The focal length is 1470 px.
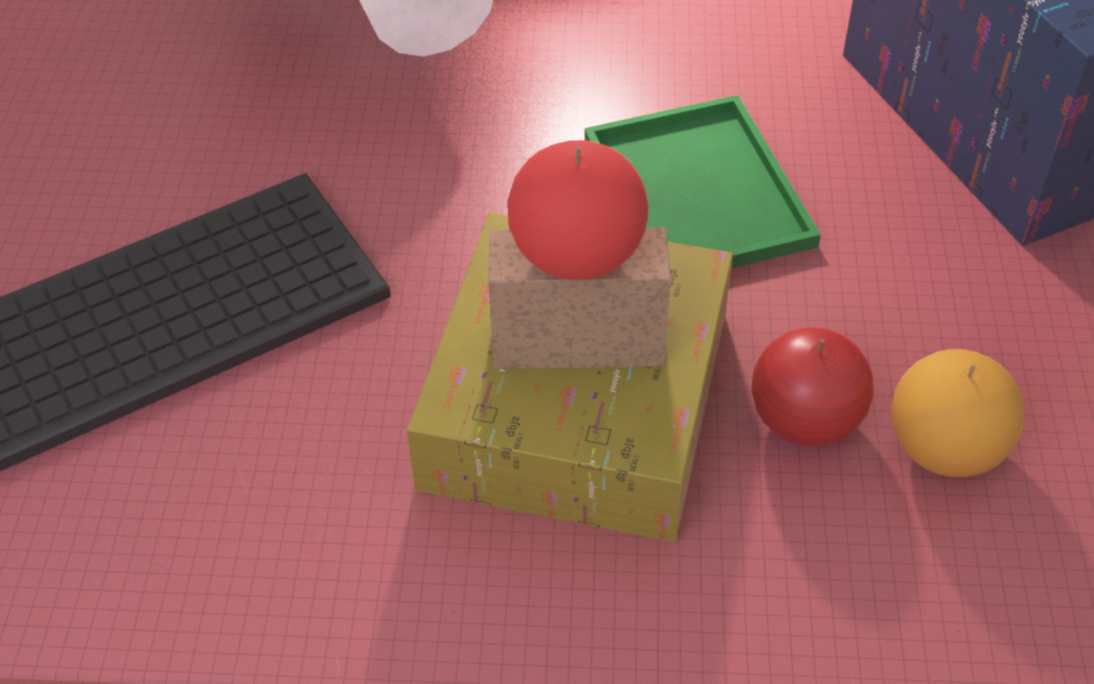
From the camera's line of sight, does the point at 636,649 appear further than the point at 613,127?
No

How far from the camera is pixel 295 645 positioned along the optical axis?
32.44 inches

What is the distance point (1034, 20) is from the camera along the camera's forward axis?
3.017ft

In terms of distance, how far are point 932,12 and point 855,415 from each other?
0.320 metres

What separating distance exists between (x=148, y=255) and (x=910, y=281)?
0.517 meters

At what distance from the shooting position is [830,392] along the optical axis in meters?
0.859

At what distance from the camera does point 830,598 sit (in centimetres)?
83.9

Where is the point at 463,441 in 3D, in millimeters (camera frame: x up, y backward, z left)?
(-57, -836, 48)

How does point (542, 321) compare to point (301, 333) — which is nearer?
point (542, 321)

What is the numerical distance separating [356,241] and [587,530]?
28.5cm

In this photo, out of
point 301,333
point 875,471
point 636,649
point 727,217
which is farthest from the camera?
point 727,217

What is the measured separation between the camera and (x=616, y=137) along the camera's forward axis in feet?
3.560

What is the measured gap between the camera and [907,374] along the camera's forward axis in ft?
2.879

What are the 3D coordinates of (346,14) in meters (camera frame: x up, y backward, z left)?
(0.265, -1.186, 0.162)

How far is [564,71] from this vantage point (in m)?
1.138

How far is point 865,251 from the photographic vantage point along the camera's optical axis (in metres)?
1.012

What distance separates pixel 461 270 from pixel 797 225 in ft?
0.779
